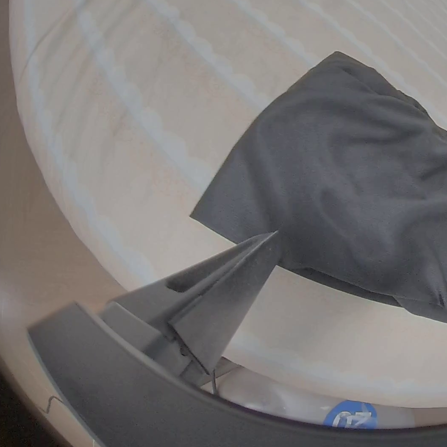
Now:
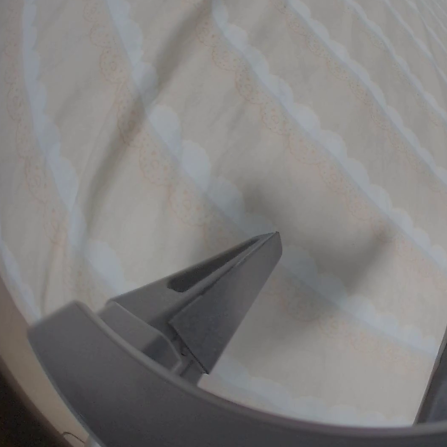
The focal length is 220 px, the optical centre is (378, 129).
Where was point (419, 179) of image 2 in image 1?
[283, 1]
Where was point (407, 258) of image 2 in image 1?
[254, 32]
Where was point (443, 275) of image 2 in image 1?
[296, 58]
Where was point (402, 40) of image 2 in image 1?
out of view
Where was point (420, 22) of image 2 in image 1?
out of view
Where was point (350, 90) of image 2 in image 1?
out of view
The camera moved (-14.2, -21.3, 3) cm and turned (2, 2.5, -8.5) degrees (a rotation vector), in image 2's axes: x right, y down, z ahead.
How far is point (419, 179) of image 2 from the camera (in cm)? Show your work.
Match in image 1: (283, 1)
Lens distortion: too large to triangulate
Depth ≈ 20.5 cm
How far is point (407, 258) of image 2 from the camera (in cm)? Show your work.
Match in image 1: (254, 32)
Lens distortion: too large to triangulate
Depth ≈ 16.1 cm
